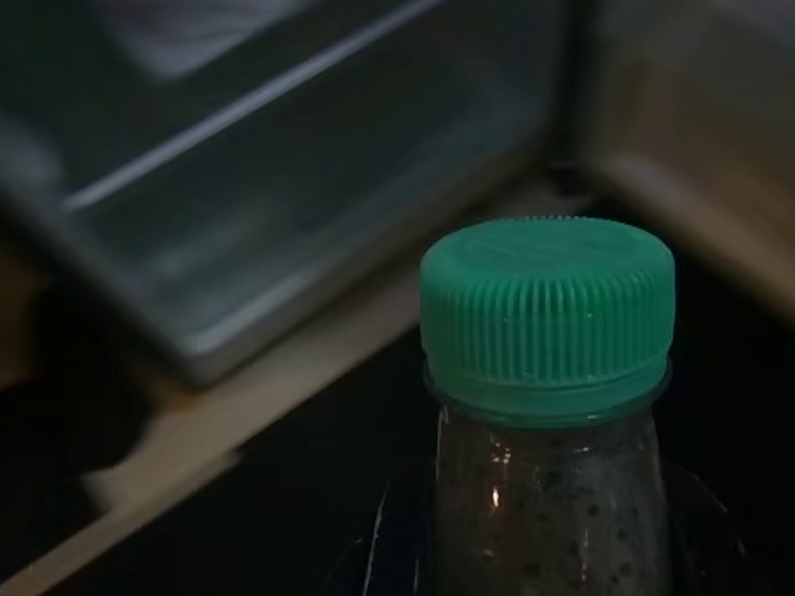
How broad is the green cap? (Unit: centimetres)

2.7 cm

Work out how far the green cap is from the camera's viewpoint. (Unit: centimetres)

6.9 cm

